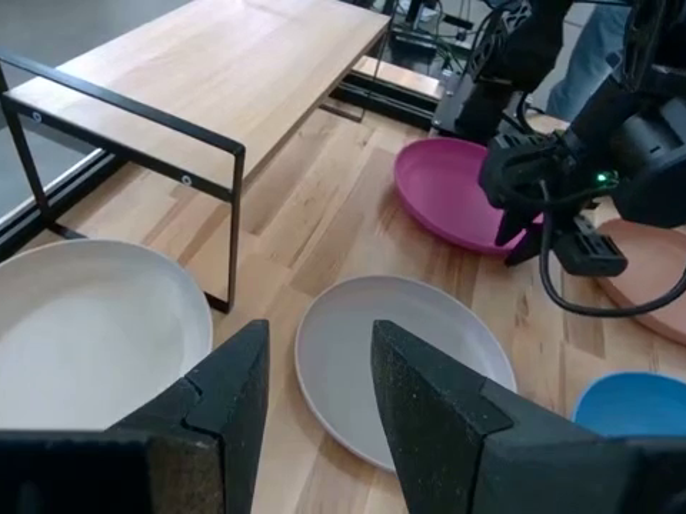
The approach-axis offset between the TCP and the white plate at (73,333) is 9.5 in.
Measured sideways from the fingers, the position of the white plate at (73,333) is 7.3 in to the left.
